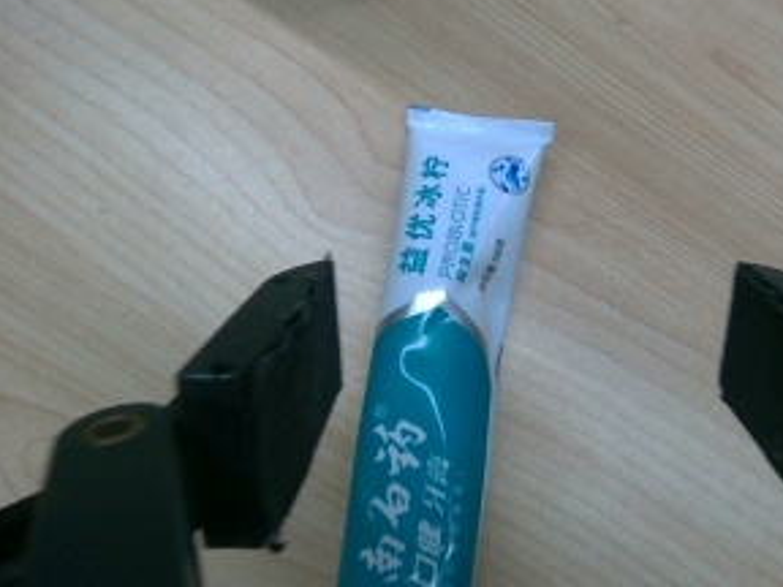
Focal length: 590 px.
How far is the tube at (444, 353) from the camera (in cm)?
16.4
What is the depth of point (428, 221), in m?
0.166
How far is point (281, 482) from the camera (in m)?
0.074
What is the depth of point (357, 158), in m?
0.186
